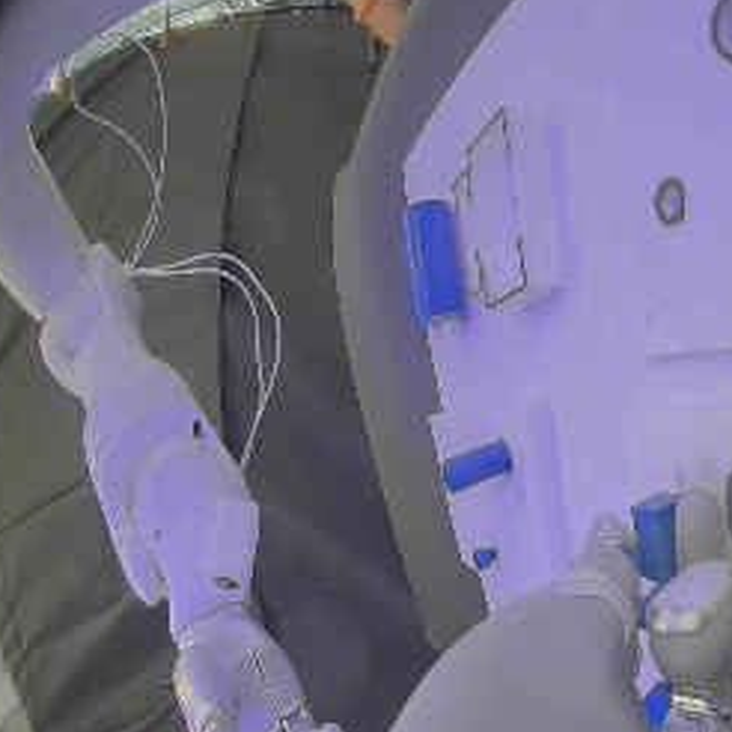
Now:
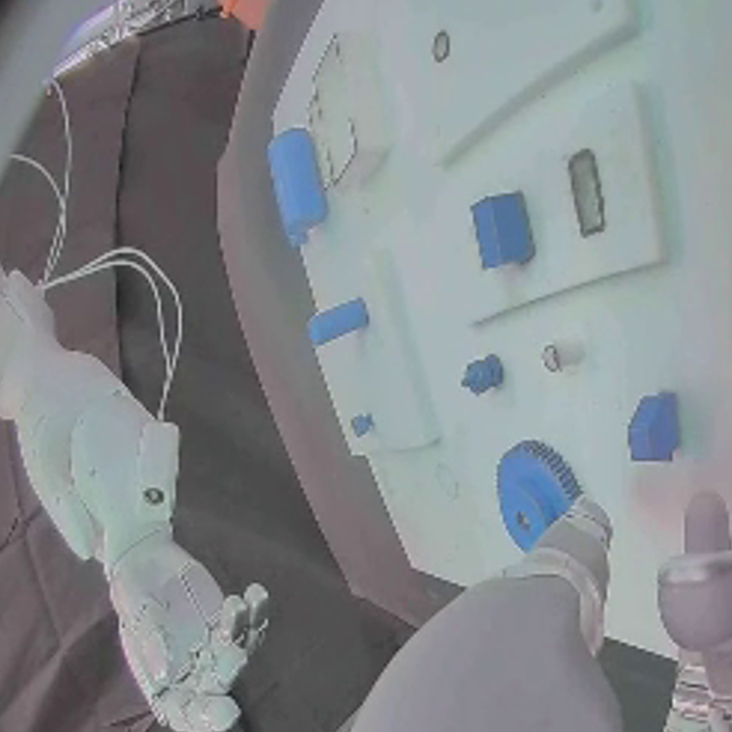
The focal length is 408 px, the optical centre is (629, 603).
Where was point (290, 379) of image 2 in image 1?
[396, 438]
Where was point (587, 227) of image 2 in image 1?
out of view
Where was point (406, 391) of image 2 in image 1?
[548, 564]
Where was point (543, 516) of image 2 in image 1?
out of view
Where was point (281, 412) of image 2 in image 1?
[381, 458]
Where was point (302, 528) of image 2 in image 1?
[383, 550]
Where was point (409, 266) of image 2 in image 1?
[573, 438]
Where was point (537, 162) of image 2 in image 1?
out of view
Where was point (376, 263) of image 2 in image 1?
[530, 415]
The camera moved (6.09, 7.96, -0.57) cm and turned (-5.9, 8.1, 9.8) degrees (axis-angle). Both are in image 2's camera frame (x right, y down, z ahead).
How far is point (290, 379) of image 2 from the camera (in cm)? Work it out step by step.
In image 1: (396, 438)
Lens distortion: too large to triangulate
Estimated depth ≈ 37.6 cm
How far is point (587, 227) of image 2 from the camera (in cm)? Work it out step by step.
In image 1: out of view, so can't triangulate
Estimated depth ≈ 12.3 cm
